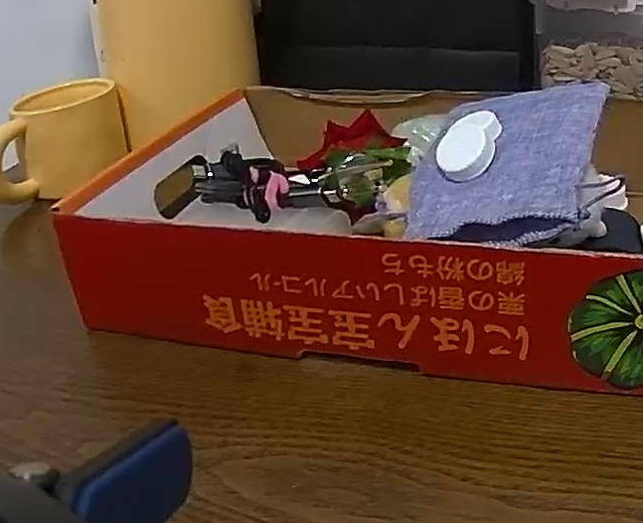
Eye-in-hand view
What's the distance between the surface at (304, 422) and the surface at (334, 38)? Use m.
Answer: 0.471 m
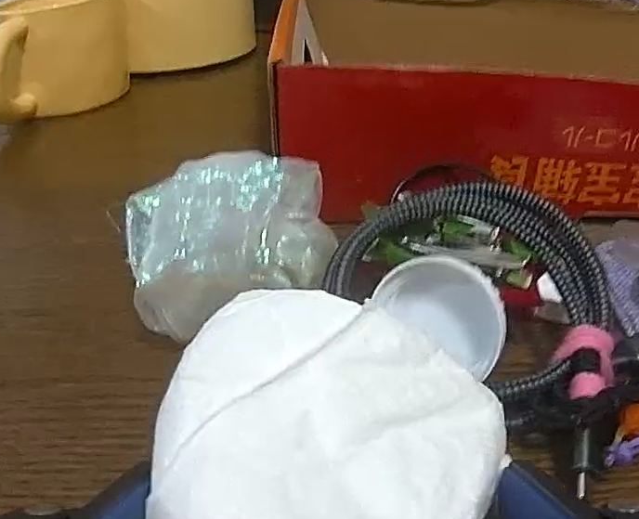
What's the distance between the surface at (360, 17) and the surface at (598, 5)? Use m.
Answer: 0.175 m
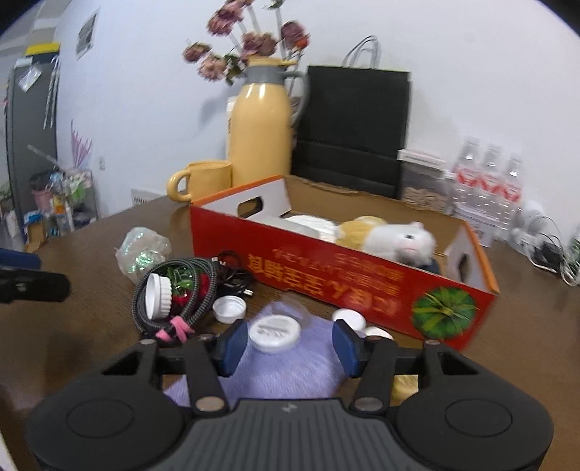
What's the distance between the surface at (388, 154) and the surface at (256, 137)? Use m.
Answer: 0.280 m
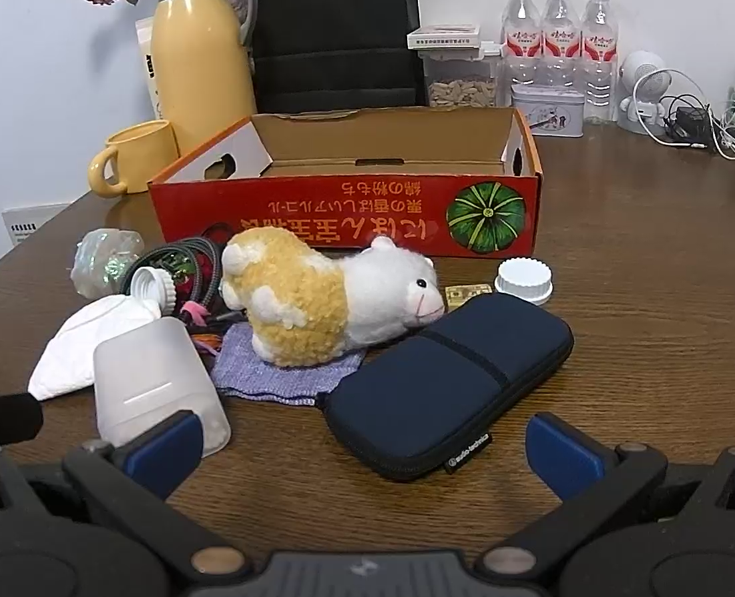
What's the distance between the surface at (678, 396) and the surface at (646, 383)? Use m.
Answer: 0.022 m
